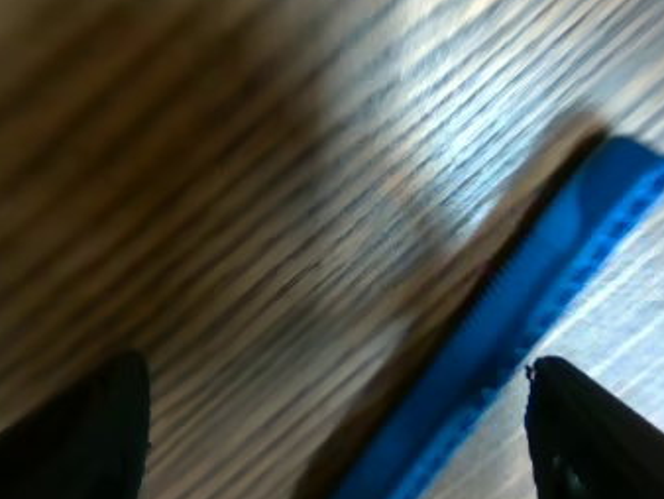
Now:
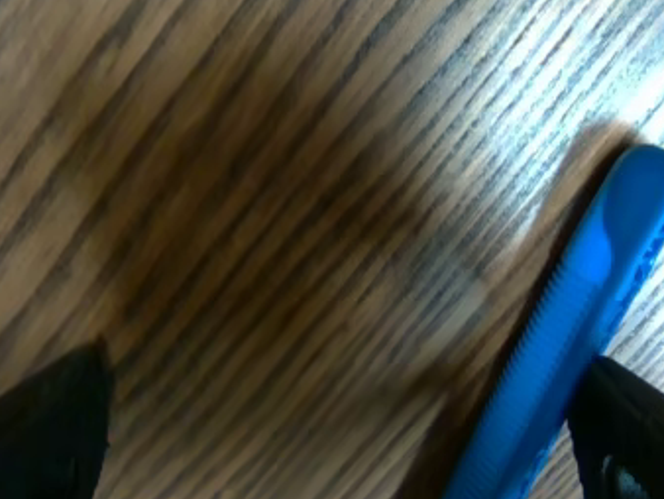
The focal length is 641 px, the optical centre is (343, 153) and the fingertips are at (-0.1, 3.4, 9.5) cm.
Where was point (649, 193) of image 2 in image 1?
[621, 178]
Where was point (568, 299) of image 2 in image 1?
[532, 261]
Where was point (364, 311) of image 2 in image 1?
[342, 251]
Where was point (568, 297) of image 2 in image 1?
[532, 260]
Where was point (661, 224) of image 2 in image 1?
[626, 209]
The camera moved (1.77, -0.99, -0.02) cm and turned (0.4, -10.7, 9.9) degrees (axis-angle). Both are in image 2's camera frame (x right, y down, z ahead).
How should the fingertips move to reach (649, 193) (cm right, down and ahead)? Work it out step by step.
In image 1: (621, 178)
Lens distortion: small
Corrected for the turn = (621, 178) rotated by (-0.4, 10.7, -9.9) degrees = (778, 121)
Parallax in x = 778 − 649 = 129 px
Pixels from centre = 778 − 343 = 435 px
Depth = (focal length × move right − pixels from centre × move ahead) ÷ parallax = (641 × 1.77 − 435 × (-0.02)) ÷ 129 = (1134.57 − (-8.7)) ÷ 129 = 1143.27 ÷ 129 = 8.9 cm
Right of the camera = (x − centre x) × depth ÷ focal length = (649 − 343) × 8.9 ÷ 641 = 4.2 cm
Down from the camera = (y − centre y) × depth ÷ focal length = (193 − 153) × 8.9 ÷ 641 = 0.6 cm
From the fingertips = (right, down, depth) − fingertips = (4.2, 0.6, 8.9) − (-0.1, 3.4, 9.5) = (4.3, -2.8, -0.6) cm
Would closing now pinch that exact spot? no
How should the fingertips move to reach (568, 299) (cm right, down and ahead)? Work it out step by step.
In image 1: (532, 261)
Lens distortion: small
Corrected for the turn = (532, 261) rotated by (-0.4, 10.7, -9.9) degrees = (689, 227)
Parallax in x = 689 − 568 = 121 px
Pixels from centre = 689 − 343 = 346 px
Depth = (focal length × move right − pixels from centre × move ahead) ÷ parallax = (641 × 1.77 − 346 × (-0.02)) ÷ 121 = (1134.57 − (-6.92)) ÷ 121 = 1141.49 ÷ 121 = 9.4 cm
Right of the camera = (x − centre x) × depth ÷ focal length = (568 − 343) × 9.4 ÷ 641 = 3.3 cm
Down from the camera = (y − centre y) × depth ÷ focal length = (299 − 153) × 9.4 ÷ 641 = 2.1 cm
From the fingertips = (right, down, depth) − fingertips = (3.3, 2.1, 9.4) − (-0.1, 3.4, 9.5) = (3.4, -1.3, -0.1) cm
Would closing now pinch that exact spot? maybe
